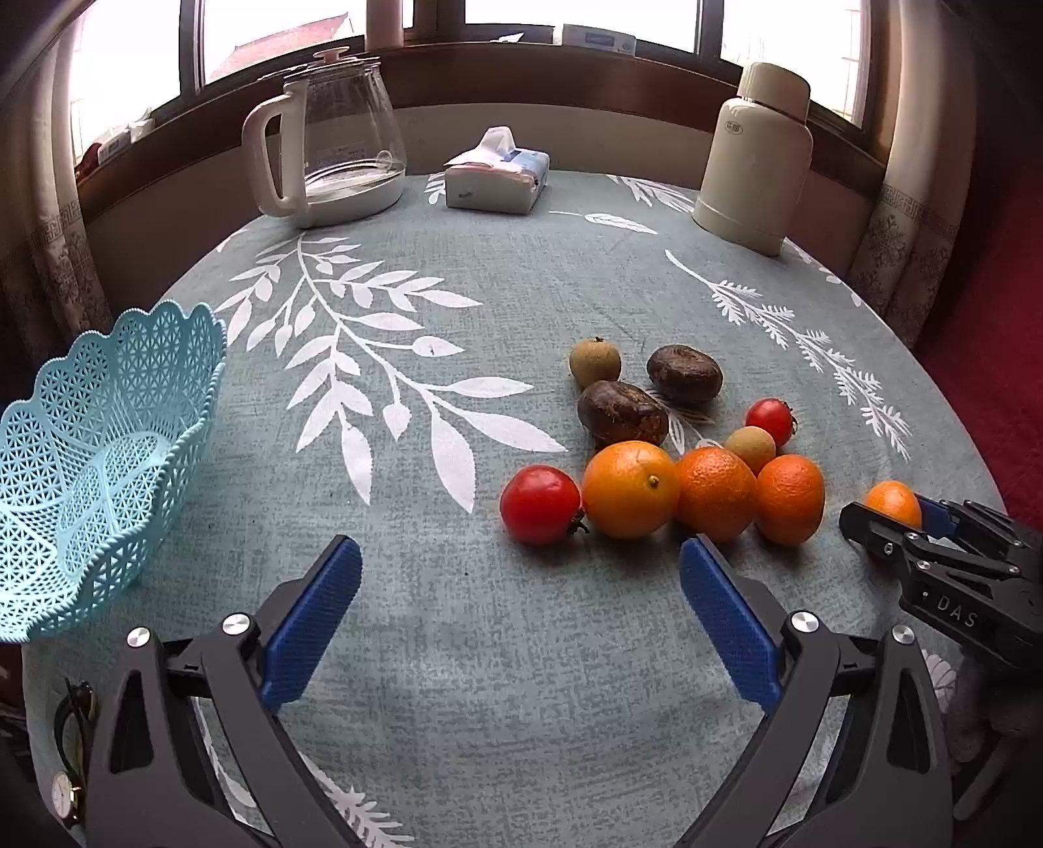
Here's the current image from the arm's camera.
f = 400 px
<question>x, y, z in centimeters of the cream flask relative to the camera (x right, y forward, z up)?</question>
<answer>[26.6, 31.2, 30.4]</answer>
